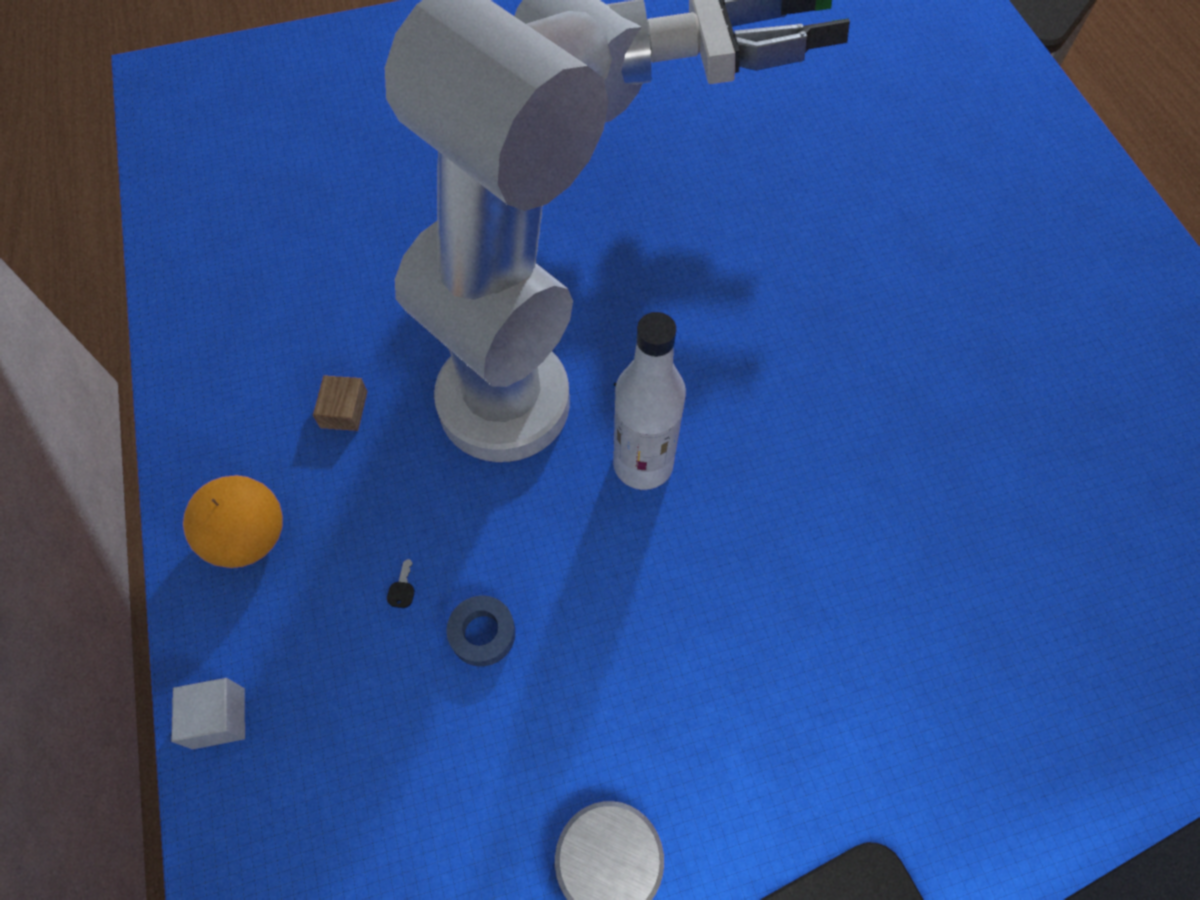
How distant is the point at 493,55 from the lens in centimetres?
54.0

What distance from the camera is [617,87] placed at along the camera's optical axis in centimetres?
90.3

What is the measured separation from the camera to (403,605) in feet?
2.63

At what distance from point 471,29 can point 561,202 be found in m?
0.48

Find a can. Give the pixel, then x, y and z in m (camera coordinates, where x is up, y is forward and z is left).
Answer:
(609, 854), at (-0.314, 0.679, -0.007)

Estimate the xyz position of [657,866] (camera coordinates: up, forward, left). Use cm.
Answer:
(-32.1, 67.6, -4.4)

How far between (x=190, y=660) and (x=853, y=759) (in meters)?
0.59

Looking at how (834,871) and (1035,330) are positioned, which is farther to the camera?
(1035,330)

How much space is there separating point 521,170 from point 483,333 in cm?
15.4

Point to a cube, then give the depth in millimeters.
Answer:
(208,713), 719 millimeters

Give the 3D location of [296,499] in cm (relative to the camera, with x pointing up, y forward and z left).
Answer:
(-4.8, 85.4, 29.6)

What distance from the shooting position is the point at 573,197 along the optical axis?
1.03 metres

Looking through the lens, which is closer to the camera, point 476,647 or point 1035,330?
point 476,647

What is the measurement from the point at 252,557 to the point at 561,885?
0.39m

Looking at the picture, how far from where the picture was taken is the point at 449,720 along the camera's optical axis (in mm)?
759

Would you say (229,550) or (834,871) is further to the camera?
(229,550)

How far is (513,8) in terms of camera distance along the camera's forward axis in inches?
46.50

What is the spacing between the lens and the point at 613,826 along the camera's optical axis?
688mm

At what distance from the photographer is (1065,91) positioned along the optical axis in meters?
1.11
